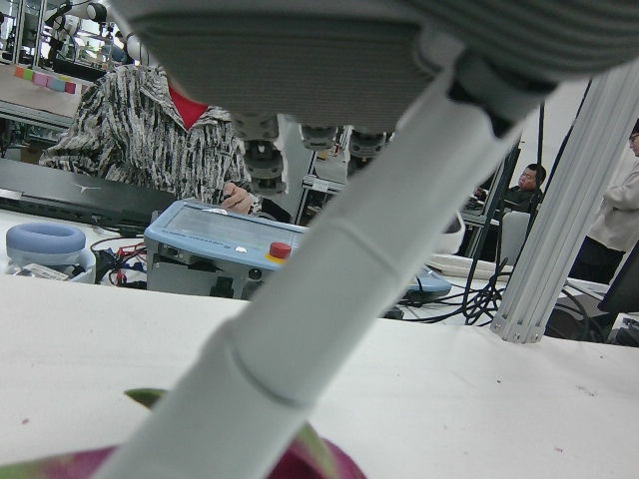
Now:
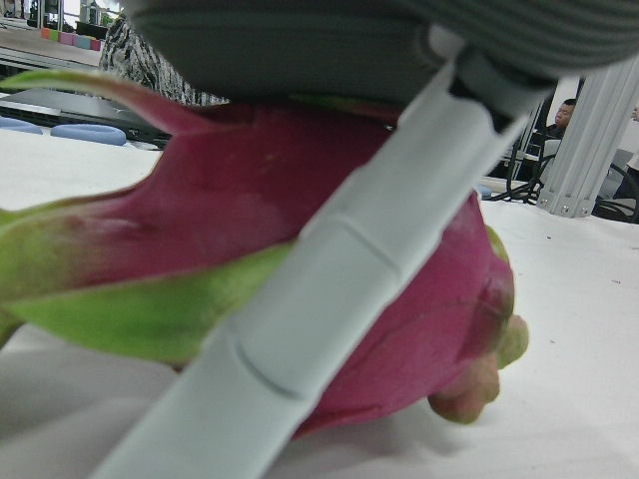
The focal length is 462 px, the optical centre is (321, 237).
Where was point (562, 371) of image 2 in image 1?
out of view
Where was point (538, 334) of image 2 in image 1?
out of view
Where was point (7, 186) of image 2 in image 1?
out of view
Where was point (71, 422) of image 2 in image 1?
out of view
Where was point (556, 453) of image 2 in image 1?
out of view
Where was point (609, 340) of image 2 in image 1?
out of view
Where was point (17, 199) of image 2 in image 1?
out of view
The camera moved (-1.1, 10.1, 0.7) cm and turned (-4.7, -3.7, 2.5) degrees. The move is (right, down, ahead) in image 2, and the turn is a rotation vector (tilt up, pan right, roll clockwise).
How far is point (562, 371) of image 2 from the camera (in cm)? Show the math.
Match in image 1: out of view, so can't triangulate
Depth ≈ 22.0 cm
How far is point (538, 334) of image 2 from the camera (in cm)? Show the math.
Match in image 1: out of view, so can't triangulate
Depth ≈ 25.3 cm
